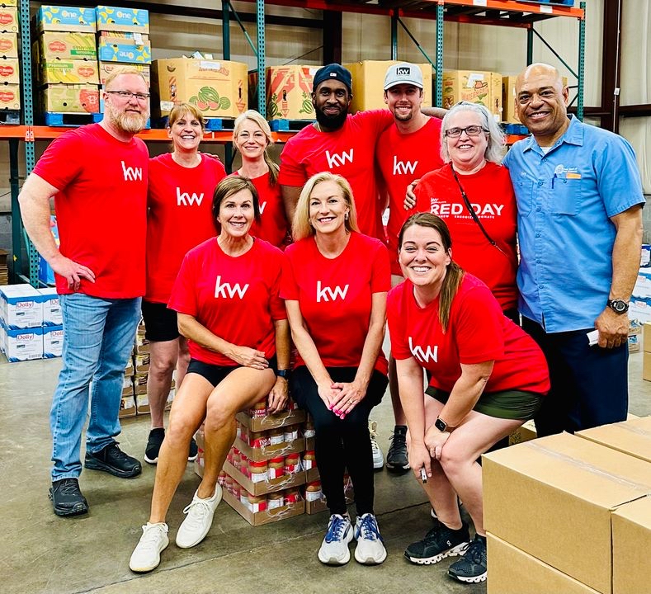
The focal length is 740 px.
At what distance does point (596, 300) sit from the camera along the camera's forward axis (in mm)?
2887

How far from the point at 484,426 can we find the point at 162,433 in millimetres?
1946

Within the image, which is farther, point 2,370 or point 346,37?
point 346,37

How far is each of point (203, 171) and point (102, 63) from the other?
3.53 meters

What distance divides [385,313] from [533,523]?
1.28 m

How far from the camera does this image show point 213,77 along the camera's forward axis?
714 cm

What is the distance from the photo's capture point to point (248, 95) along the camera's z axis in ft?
26.4

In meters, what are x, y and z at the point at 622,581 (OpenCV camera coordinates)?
(0.78, 0.75, 1.93)

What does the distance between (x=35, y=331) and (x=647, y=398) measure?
197 inches

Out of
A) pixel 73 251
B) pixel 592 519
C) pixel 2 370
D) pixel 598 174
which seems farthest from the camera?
pixel 2 370

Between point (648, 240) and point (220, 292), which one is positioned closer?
point (220, 292)

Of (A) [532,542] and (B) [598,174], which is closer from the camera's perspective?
(A) [532,542]

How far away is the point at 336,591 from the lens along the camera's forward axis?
9.05 ft

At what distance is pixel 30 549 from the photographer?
3.10m

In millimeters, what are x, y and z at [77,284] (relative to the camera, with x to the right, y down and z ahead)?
(-1119, -58, 3328)

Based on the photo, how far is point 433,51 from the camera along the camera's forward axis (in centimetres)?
1103

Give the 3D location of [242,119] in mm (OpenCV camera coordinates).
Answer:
(-427, -920, 3807)

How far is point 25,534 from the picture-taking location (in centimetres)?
323

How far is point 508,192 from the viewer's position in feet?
10.1

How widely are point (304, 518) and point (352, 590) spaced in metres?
0.66

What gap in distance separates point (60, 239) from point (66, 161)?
394 mm

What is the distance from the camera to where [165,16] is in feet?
30.9

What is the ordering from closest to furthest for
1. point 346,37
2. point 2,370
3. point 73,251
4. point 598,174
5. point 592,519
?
point 592,519
point 598,174
point 73,251
point 2,370
point 346,37
